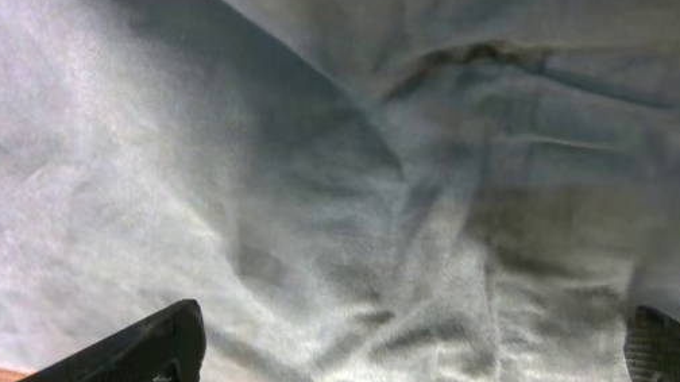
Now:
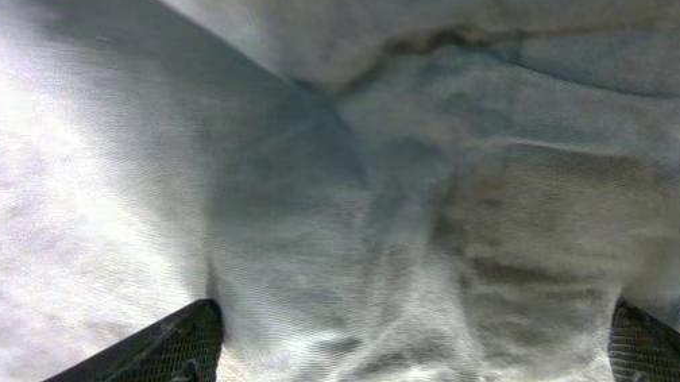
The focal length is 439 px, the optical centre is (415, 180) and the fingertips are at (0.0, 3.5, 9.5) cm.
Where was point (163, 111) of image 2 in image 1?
[235, 103]
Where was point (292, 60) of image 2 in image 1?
[347, 65]
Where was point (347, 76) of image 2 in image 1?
[394, 81]
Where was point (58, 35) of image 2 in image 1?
[147, 34]
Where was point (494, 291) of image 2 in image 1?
[516, 280]
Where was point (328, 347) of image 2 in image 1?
[364, 319]
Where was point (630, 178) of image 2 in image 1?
[637, 175]
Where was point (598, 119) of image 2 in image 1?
[609, 123]
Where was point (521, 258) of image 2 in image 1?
[541, 251]
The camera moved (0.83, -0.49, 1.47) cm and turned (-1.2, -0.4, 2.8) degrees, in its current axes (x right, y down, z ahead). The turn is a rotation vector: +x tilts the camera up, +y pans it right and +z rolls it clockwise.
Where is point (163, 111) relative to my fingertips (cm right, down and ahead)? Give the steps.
In image 1: (235, 103)
Lens distortion: small
Corrected for the turn = (235, 103) rotated by (1.2, 0.4, -2.8) degrees = (234, 103)
Shift in x = 234 − 163 = 71 px
Pixels from centre = 234 − 415 = -181 px
Depth = (focal length × move right − pixels from centre × move ahead) ÷ shift = (439 × 0.83 − (-181) × 1.47) ÷ 71 = (364.37 − (-266.07)) ÷ 71 = 630.44 ÷ 71 = 8.9 cm
Right of the camera = (x − centre x) × depth ÷ focal length = (163 − 415) × 8.9 ÷ 439 = -5.1 cm
Down from the camera = (y − centre y) × depth ÷ focal length = (111 − 180) × 8.9 ÷ 439 = -1.4 cm
Offset = (right, down, depth) − fingertips = (-5.1, -1.4, 8.9) − (0.0, 3.5, 9.5) = (-5.1, -4.9, -0.6) cm
Would closing now pinch that exact spot? no
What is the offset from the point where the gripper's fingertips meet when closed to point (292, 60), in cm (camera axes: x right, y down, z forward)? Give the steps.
In image 1: (347, 65)
Lens distortion: small
Corrected for the turn = (347, 65) rotated by (1.2, 0.4, -2.8) degrees = (344, 59)
Shift in x = 344 − 292 = 52 px
Pixels from centre = 344 − 415 = -71 px
Depth = (focal length × move right − pixels from centre × move ahead) ÷ shift = (439 × 0.83 − (-71) × 1.47) ÷ 52 = (364.37 − (-104.37)) ÷ 52 = 468.74 ÷ 52 = 9.0 cm
Right of the camera = (x − centre x) × depth ÷ focal length = (292 − 415) × 9.0 ÷ 439 = -2.5 cm
Down from the camera = (y − centre y) × depth ÷ focal length = (60 − 180) × 9.0 ÷ 439 = -2.5 cm
Offset = (right, down, depth) − fingertips = (-2.5, -2.5, 9.0) − (0.0, 3.5, 9.5) = (-2.5, -6.0, -0.5) cm
Would closing now pinch that exact spot? no
